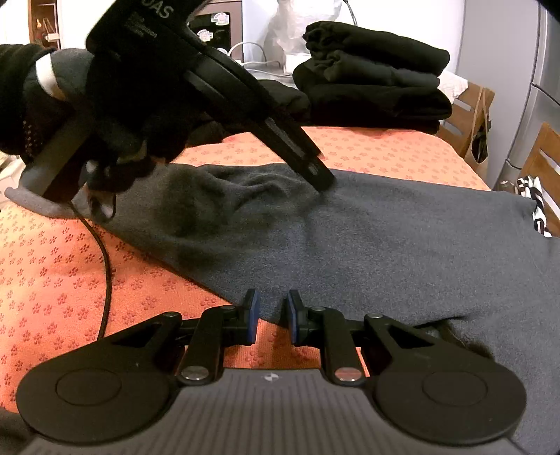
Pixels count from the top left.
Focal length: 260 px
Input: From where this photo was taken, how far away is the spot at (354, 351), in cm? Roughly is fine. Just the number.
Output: 7
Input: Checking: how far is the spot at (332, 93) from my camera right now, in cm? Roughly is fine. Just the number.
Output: 36
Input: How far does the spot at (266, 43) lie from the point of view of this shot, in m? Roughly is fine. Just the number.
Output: 0.83
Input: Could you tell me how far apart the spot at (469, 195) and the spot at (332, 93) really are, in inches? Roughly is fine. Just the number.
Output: 10
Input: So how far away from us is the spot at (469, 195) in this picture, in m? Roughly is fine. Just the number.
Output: 0.26
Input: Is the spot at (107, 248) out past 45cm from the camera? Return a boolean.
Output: false
